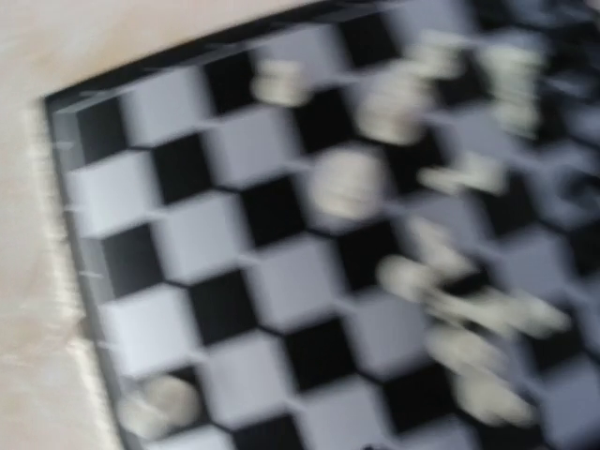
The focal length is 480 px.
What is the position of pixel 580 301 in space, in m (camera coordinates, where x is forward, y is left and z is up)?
(0.187, -0.123, -0.033)

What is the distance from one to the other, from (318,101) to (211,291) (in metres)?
0.092

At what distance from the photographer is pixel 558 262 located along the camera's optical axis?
0.189m

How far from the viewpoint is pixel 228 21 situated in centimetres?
22.9

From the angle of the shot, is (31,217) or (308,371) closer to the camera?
(308,371)

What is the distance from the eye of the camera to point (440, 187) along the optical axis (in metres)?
0.195

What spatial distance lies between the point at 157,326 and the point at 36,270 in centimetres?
7.5

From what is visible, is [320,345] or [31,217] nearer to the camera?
[320,345]

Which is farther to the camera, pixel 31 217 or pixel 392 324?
pixel 31 217

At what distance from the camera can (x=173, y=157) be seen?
0.203 m

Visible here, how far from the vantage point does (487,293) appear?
0.618 feet

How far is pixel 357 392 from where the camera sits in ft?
0.607

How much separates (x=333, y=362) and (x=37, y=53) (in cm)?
21.8

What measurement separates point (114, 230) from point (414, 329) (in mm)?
133

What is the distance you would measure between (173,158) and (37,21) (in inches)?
5.09

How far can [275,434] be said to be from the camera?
7.23 inches

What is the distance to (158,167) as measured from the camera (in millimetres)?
202

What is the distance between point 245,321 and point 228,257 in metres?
0.027

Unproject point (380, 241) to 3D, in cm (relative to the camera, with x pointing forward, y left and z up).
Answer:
(19.4, -3.5, -0.7)

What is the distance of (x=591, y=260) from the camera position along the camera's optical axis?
7.42 inches

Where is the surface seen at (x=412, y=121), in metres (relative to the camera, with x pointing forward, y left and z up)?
(0.201, -0.051, 0.045)
